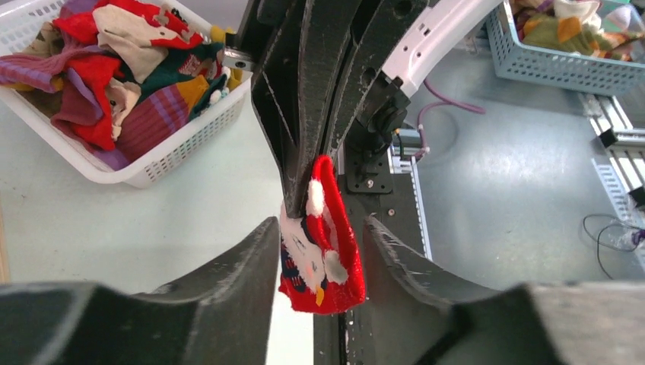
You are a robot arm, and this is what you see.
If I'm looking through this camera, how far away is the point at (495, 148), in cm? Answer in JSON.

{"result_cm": 57.1}

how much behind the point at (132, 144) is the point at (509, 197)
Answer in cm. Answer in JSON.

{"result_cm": 10.1}

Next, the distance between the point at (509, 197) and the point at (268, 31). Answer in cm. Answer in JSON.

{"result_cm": 49.6}

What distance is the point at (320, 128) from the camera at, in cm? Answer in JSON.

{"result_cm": 15.6}

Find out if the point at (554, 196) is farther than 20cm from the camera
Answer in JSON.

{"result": true}

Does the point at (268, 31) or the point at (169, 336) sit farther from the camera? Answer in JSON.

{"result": "point at (268, 31)"}

